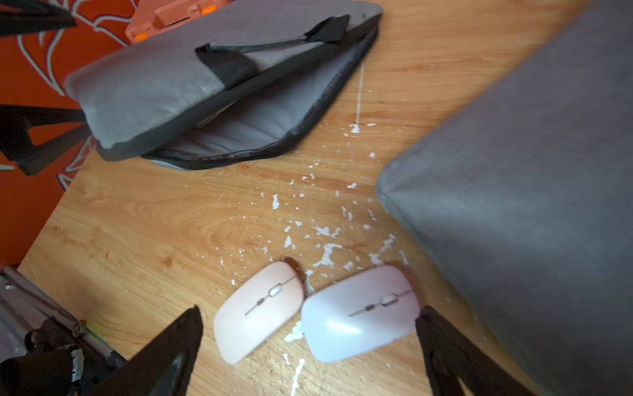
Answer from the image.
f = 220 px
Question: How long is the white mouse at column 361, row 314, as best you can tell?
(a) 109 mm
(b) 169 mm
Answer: (a)

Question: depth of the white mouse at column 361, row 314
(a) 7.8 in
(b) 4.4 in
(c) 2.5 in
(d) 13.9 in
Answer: (a)

